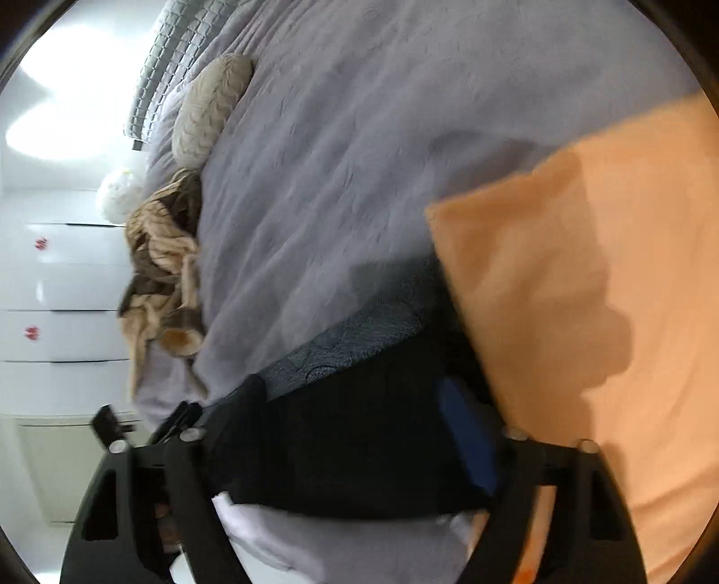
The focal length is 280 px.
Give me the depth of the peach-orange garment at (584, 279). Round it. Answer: Approximately 10 centimetres.
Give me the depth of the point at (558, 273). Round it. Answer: Approximately 11 centimetres.
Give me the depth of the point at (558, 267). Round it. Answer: Approximately 11 centimetres.
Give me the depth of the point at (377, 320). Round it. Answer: Approximately 19 centimetres.
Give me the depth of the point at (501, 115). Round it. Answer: Approximately 13 centimetres.
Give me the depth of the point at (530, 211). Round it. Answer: Approximately 11 centimetres.
